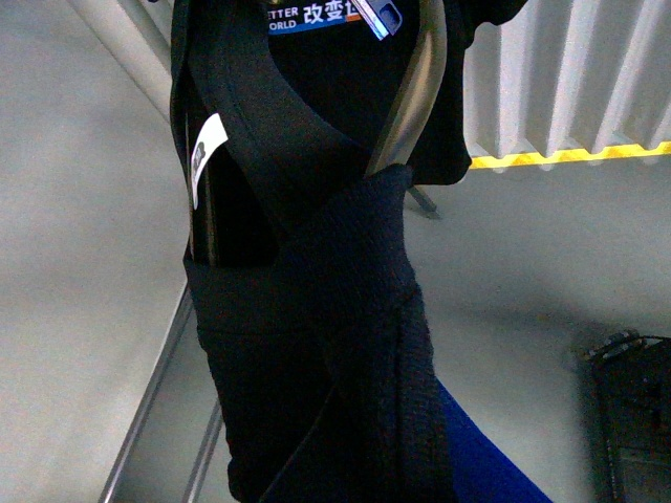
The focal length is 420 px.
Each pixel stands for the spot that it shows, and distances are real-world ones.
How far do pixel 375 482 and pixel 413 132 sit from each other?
64 mm

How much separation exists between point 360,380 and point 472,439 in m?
0.02

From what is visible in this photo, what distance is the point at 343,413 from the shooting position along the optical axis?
0.07 meters

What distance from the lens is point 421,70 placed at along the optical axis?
3.44 inches

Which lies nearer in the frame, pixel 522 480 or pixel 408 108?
pixel 522 480

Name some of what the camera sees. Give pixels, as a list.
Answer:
- dark case [634,420]
- shirt [346,315]

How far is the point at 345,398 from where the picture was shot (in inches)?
2.64

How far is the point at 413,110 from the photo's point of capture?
0.09 m

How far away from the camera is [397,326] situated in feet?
0.22

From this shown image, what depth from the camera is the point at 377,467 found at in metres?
0.06

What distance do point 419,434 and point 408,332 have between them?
0.051 feet

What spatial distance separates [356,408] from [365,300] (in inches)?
0.67

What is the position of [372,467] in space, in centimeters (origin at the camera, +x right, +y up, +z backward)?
(0.6, -3.2, -6.2)

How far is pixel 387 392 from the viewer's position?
0.07m

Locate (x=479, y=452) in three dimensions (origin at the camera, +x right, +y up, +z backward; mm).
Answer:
(22, -29, -62)

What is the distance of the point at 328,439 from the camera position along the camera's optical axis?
62 mm
